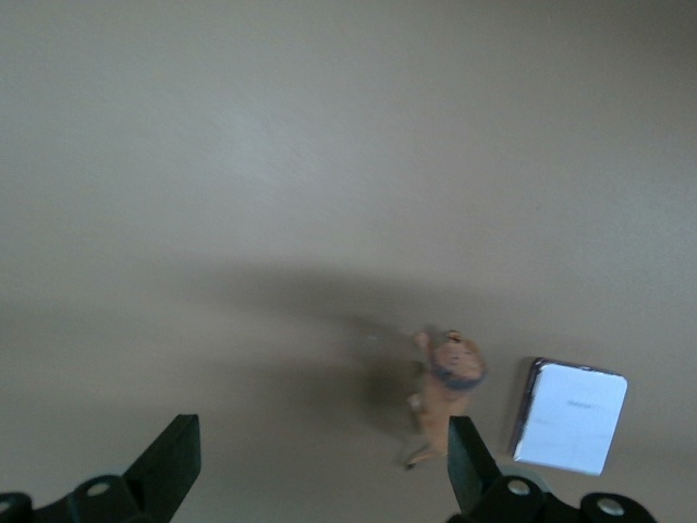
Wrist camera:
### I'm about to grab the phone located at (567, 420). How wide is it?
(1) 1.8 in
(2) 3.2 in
(2) 3.2 in

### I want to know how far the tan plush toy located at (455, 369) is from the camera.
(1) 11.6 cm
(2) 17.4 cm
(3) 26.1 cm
(3) 26.1 cm

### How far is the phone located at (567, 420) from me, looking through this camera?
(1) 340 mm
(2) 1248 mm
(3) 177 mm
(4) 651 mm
(1) 340 mm

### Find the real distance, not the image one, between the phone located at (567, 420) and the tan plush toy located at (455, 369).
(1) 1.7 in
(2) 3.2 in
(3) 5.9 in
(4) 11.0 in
(3) 5.9 in

